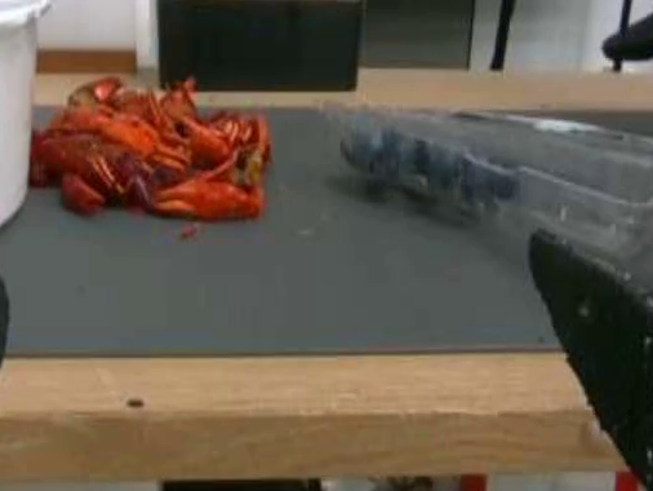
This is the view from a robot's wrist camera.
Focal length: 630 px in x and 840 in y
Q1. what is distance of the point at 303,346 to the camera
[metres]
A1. 0.266

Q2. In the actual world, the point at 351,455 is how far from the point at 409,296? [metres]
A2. 0.088

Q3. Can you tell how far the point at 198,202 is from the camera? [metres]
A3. 0.364

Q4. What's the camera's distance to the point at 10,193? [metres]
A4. 0.330

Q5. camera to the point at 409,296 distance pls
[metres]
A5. 0.314

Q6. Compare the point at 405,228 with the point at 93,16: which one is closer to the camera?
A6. point at 405,228

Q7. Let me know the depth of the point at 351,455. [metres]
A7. 0.242

